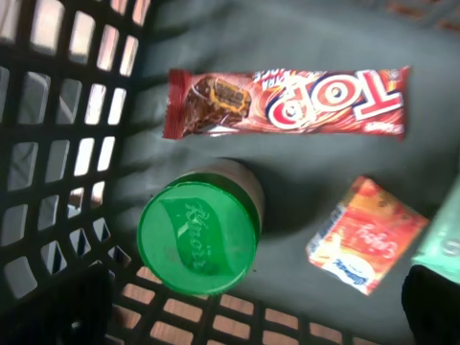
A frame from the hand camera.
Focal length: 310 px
Question: Would lifting the orange snack packet at pixel (371, 230) straight up in the picture leave it on the left side of the image?
A. no
B. yes
Answer: A

Question: Cropping slivers off the image's upper edge, which object is lost sooner, the red snack packet at pixel (275, 101) or the orange snack packet at pixel (371, 230)?
A. the orange snack packet
B. the red snack packet
Answer: B

Question: Splitting the picture with one vertical line so the orange snack packet at pixel (371, 230) and the red snack packet at pixel (275, 101) land on different sides, which side gets the red snack packet at pixel (275, 101): right or left?
A. left
B. right
Answer: A

